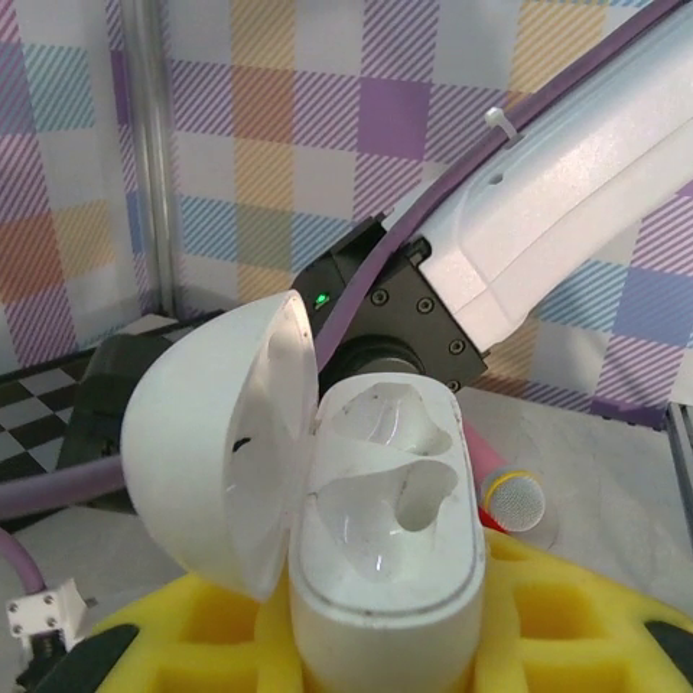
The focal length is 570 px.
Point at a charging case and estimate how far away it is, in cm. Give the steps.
Location: (253, 477)
Edge pixels: (170, 349), (480, 624)
Apparent size = sqrt((480 - 170)^2 + (624 - 349)^2) = 414 px
Actual size ≈ 4.3 cm
Distance = focal length * actual size / apparent size = 570 * 4.3 / 414 = 5.9 cm
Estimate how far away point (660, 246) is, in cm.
65.0
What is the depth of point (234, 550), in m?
0.054
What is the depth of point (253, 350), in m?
0.061
